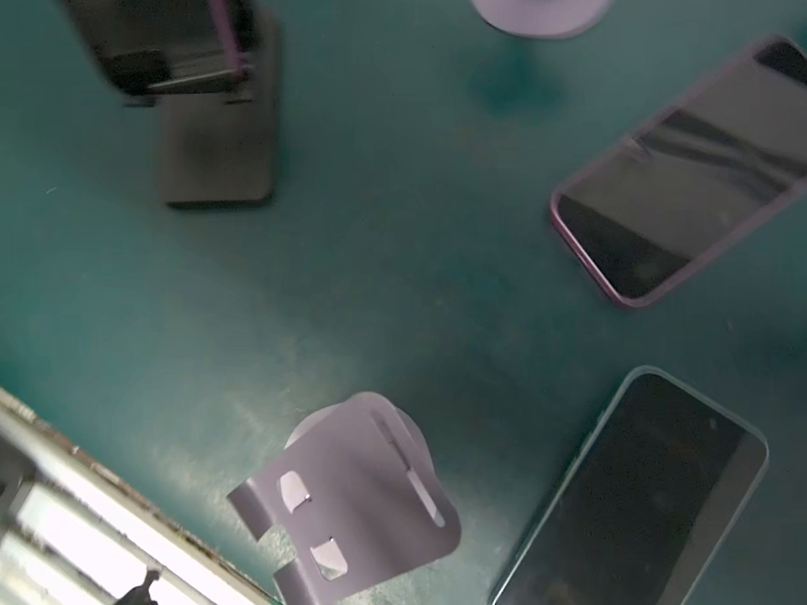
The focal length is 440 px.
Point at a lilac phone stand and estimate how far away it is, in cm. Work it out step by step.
Position in the image: (529, 8)
Endpoints: (476, 9), (607, 9)
Apparent size = 607 - 476 = 131 px
Real size: about 7.4 cm
Depth = focal length * real size / apparent size = 440 * 7.4 / 131 = 24.9 cm
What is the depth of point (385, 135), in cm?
25.9
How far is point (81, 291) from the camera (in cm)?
26.9
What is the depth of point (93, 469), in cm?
25.6
